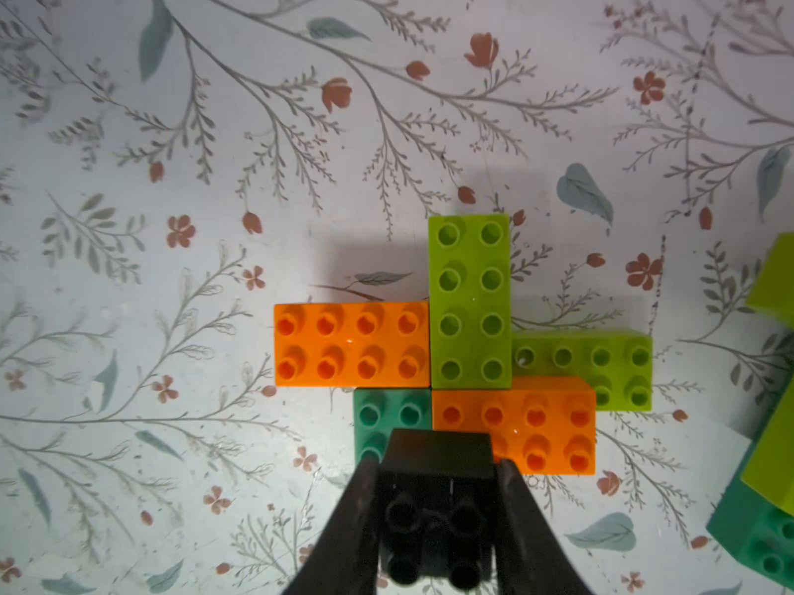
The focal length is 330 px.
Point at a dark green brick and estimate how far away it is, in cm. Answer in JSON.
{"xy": [382, 417], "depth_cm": 13.1}
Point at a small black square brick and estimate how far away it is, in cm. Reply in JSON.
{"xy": [436, 509], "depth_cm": 7.9}
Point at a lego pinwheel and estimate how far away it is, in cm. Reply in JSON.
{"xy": [469, 301], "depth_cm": 12.7}
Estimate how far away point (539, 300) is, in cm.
16.8
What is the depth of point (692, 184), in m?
0.16
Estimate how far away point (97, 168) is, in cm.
17.7
